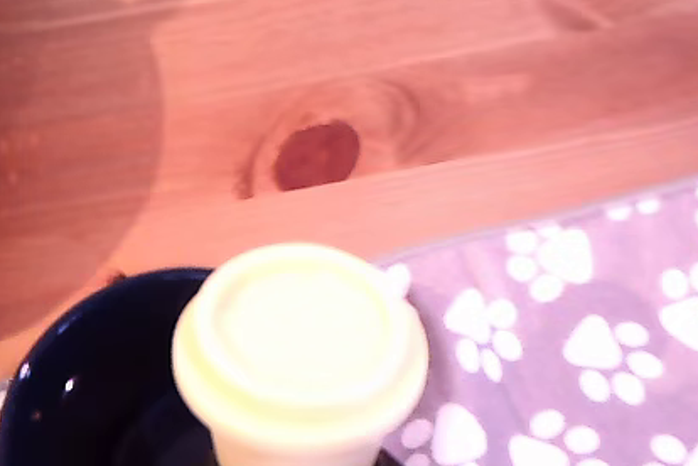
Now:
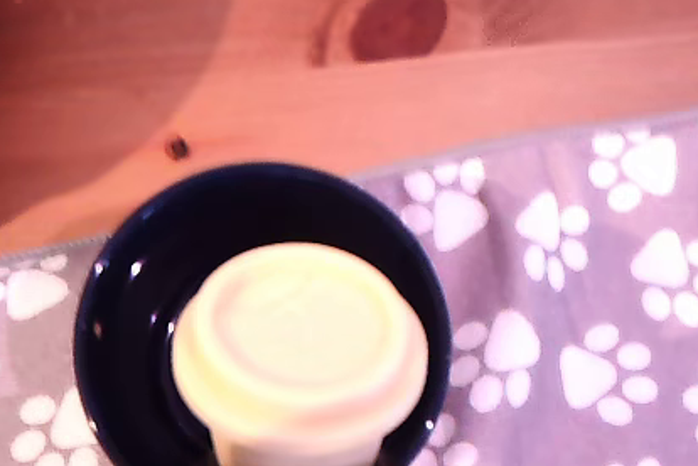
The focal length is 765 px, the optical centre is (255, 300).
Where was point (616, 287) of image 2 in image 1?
[552, 373]
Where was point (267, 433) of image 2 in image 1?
moved
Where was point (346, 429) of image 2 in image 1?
moved
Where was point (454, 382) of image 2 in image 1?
out of view
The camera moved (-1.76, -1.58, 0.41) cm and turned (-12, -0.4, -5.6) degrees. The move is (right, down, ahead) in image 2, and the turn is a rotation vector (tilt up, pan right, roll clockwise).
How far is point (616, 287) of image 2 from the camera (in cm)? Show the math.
Same point in image 1: (552, 373)
Lens distortion: small
Without the rotation = (552, 373) rotated by (12, 0.4, 5.6) degrees = (557, 241)
Disparity in x = 557 − 616 = -59 px
Pixels from centre = 557 − 255 = 302 px
Depth = (focal length × move right − pixels from centre × move ahead) ÷ disparity = (765 × (-1.76) − 302 × 0.41) ÷ (-59) = (-1346.4 − 123.82) ÷ (-59) = -1470.22 ÷ (-59) = 24.9 cm
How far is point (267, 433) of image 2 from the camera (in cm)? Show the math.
Same point in image 1: it moved, so can't triangulate
Depth by eye ≈ 9.2 cm
